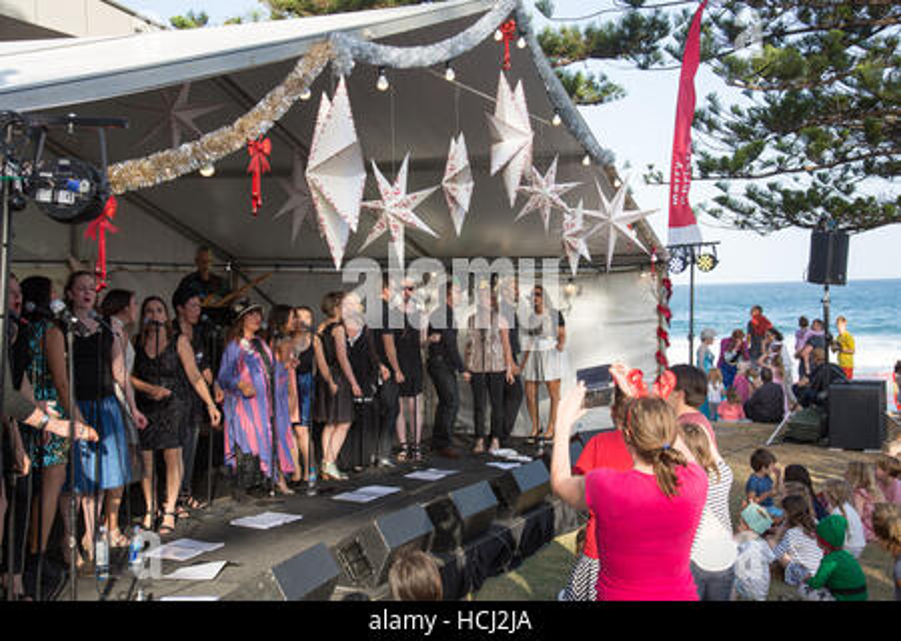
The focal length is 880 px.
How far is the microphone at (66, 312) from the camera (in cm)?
332.8
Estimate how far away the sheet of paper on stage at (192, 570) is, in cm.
437.5
